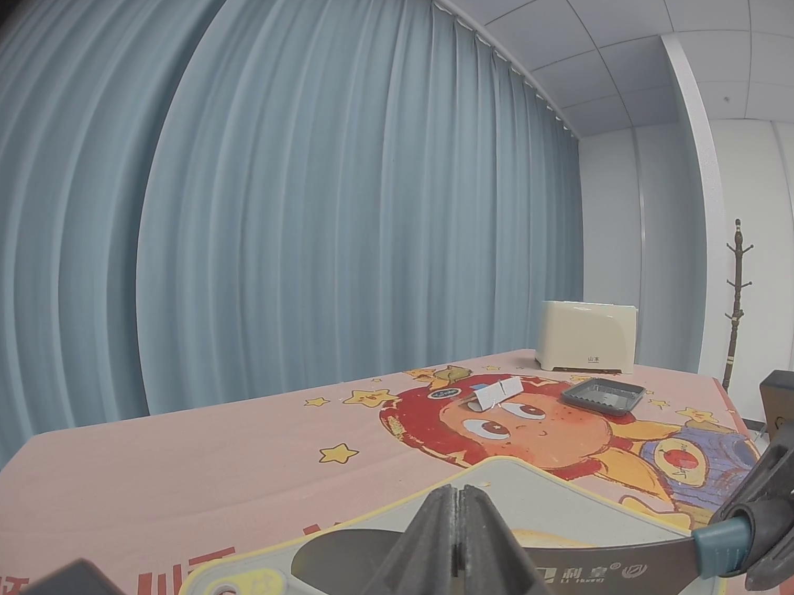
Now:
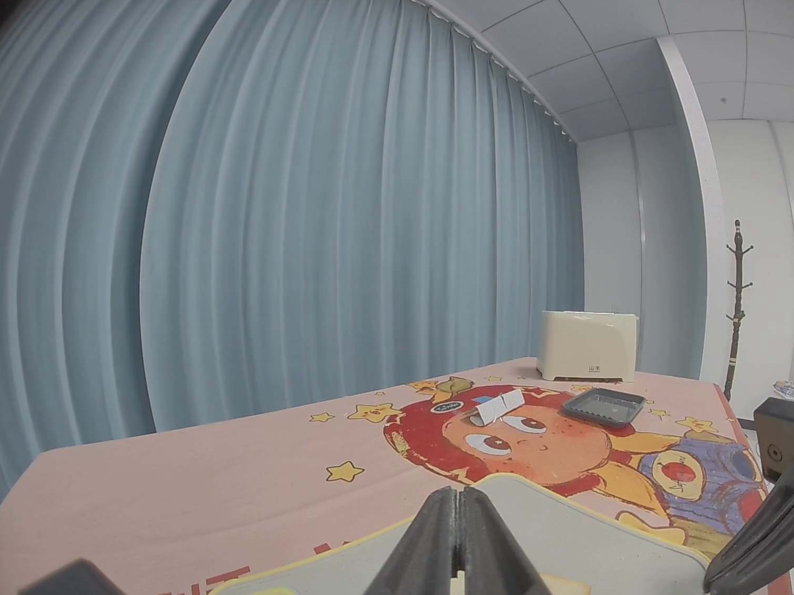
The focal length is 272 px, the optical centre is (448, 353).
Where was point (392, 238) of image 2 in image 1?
[391, 228]
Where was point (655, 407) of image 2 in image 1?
[655, 398]
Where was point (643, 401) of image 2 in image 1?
[643, 391]
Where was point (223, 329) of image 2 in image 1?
[220, 317]
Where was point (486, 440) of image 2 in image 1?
[484, 425]
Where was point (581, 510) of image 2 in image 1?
[583, 493]
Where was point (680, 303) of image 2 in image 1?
[678, 301]
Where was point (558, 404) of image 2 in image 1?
[557, 392]
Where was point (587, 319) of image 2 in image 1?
[587, 310]
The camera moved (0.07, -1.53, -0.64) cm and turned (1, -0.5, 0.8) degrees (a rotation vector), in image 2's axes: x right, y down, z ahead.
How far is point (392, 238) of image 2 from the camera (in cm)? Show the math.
In image 1: (391, 228)
Lens distortion: too large to triangulate
Depth ≈ 109.7 cm
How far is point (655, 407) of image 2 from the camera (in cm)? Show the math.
In image 1: (655, 398)
Lens distortion: too large to triangulate
Depth ≈ 40.3 cm
